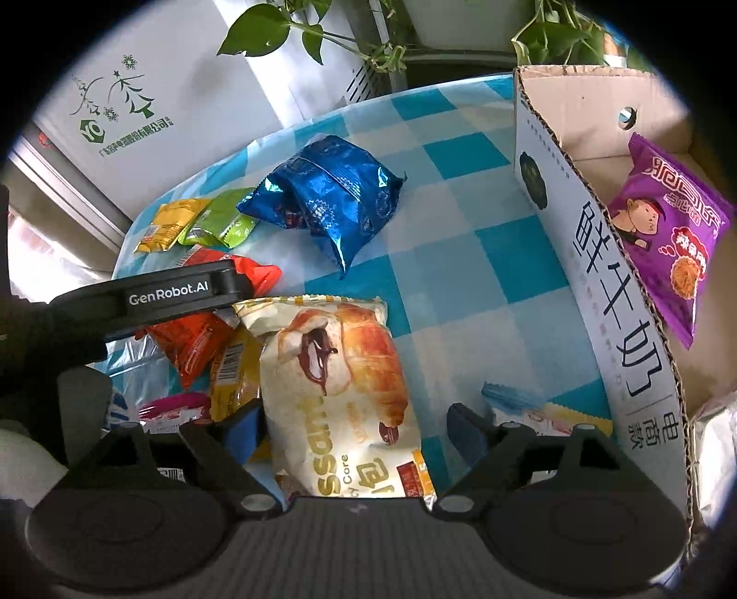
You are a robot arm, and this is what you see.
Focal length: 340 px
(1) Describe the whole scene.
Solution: A black gripper reaches over a table with a blue and white checked cloth, where wrapped snacks in several colours are scattered. A cream packet with a croissant picture is between its jaws, and an open cardboard box on the right holds a purple packet. Green leaves hang at the back.
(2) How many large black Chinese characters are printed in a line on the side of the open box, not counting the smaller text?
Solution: Three
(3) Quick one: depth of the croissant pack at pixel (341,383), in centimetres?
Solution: It's roughly 11.9 cm from the lens.
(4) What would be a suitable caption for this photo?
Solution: A gripper picks among colourful wrapped snacks on a checked tablecloth.
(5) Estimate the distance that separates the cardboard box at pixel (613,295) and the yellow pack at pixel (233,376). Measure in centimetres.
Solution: Roughly 19.3 cm in a straight line.
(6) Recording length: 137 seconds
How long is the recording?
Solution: 137 seconds
